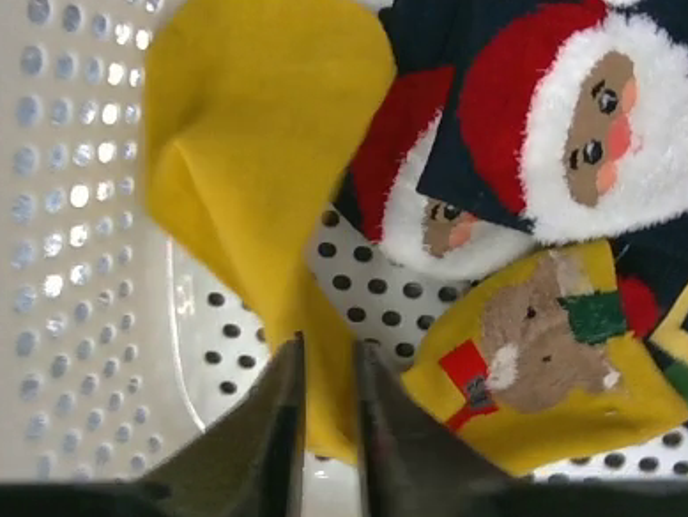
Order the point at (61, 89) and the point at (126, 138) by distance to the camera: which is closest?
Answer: The point at (61, 89) is nearer the lens.
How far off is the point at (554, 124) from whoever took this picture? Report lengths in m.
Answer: That's 0.198 m.
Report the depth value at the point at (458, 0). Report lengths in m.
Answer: It's about 0.201 m away.
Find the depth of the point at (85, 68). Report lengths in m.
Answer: That's 0.176 m.
